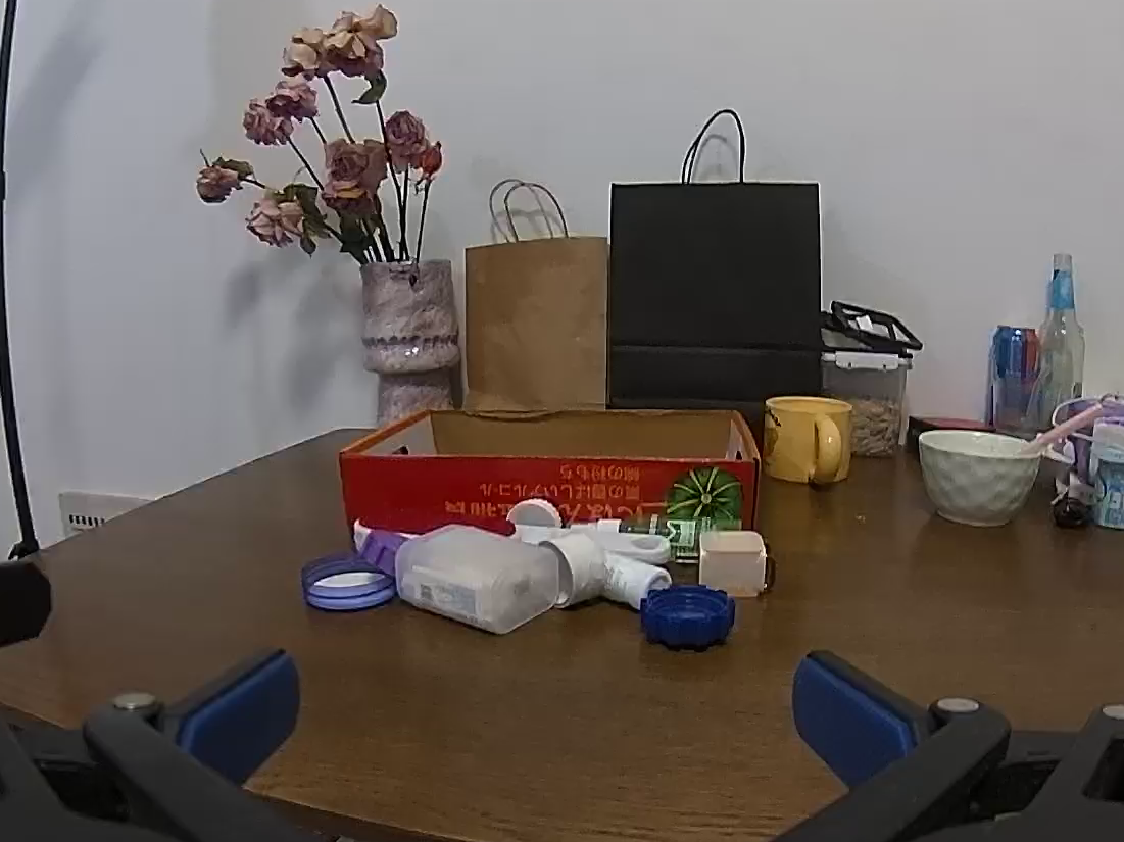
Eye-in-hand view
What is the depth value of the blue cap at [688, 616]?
roughly 414mm
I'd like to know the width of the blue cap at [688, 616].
roughly 55mm
